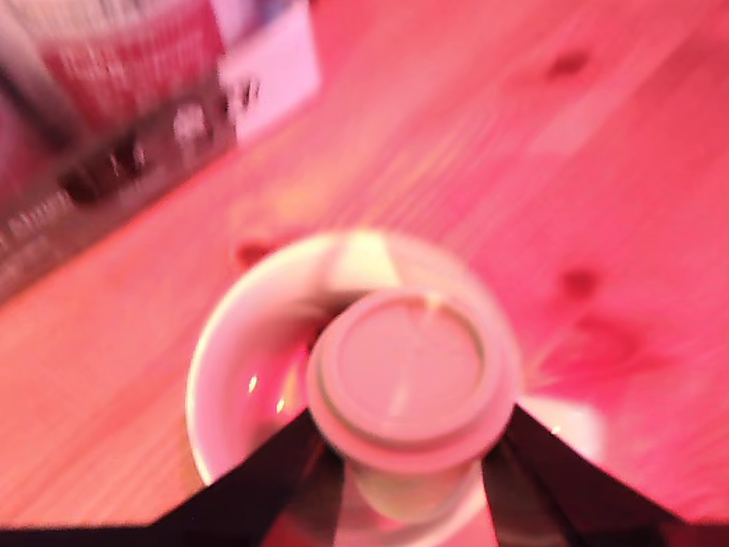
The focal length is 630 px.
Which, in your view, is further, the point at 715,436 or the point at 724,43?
the point at 724,43

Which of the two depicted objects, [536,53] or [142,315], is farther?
[536,53]

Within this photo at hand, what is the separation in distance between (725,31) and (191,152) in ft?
0.831

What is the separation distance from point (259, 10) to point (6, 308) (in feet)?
0.486

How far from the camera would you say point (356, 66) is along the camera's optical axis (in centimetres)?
28.7

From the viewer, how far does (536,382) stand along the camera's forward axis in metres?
0.236

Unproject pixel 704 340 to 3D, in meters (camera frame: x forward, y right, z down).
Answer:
(0.241, 0.132, 0.026)

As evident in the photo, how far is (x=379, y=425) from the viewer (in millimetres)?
101

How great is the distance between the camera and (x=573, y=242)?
0.839 ft

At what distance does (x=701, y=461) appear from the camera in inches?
8.87

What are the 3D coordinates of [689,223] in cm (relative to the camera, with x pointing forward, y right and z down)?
(25.8, 13.5, -2.1)

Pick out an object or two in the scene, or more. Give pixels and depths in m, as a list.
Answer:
- pale pod (411,377): 0.107 m
- red tin (116,22): 0.184 m
- box (269,64): 0.240 m

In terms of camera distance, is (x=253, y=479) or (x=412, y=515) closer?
(x=253, y=479)

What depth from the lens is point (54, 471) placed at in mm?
226

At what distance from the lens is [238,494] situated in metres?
0.086

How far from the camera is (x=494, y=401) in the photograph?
0.347ft

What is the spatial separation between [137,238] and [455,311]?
18.0cm

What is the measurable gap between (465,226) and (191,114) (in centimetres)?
11.5
